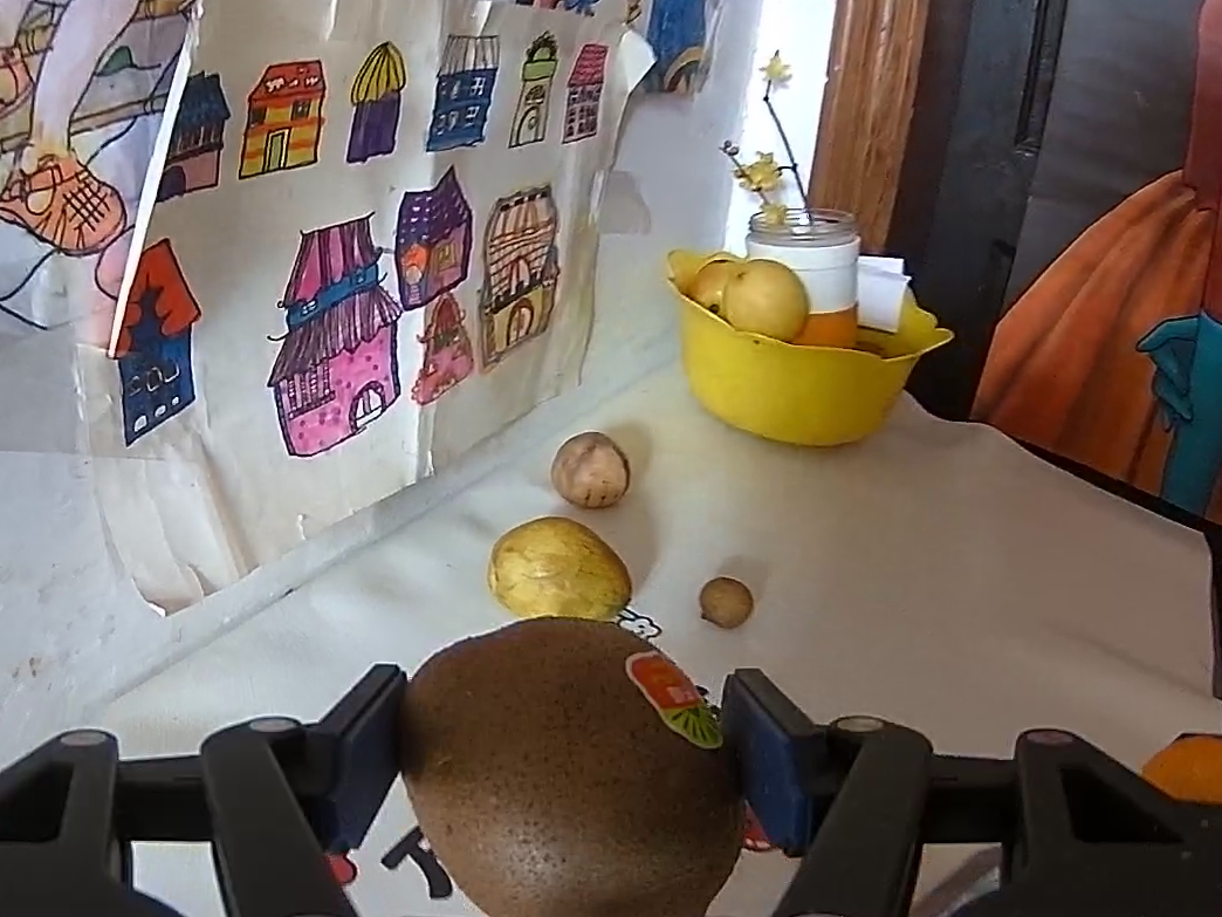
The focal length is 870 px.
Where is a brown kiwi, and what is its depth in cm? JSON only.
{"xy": [554, 792], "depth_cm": 11.9}
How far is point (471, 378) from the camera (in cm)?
49.2
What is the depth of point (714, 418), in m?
0.652
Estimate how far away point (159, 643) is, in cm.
37.6
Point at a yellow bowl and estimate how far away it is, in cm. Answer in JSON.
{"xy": [801, 396], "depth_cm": 58.0}
